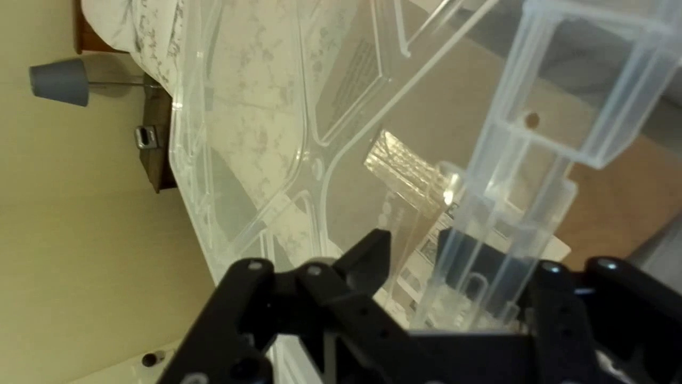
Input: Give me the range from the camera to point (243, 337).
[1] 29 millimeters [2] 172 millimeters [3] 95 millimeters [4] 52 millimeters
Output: 3
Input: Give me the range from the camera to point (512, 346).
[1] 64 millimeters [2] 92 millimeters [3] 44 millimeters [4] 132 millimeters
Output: 2
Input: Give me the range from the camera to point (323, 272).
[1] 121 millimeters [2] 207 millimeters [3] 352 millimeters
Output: 1
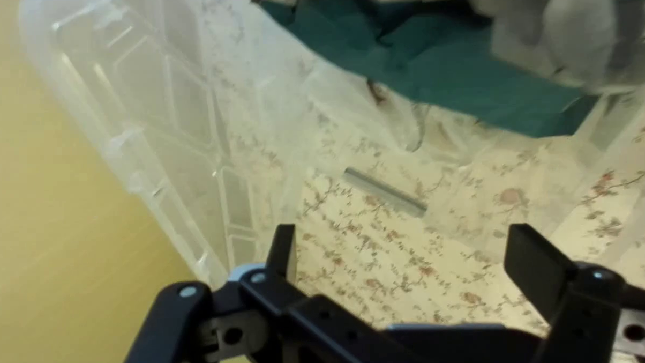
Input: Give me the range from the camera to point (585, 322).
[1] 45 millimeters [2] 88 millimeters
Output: 2
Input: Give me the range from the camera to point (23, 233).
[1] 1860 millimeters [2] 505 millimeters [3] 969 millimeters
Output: 3
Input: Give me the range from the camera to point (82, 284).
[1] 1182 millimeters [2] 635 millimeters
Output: 1
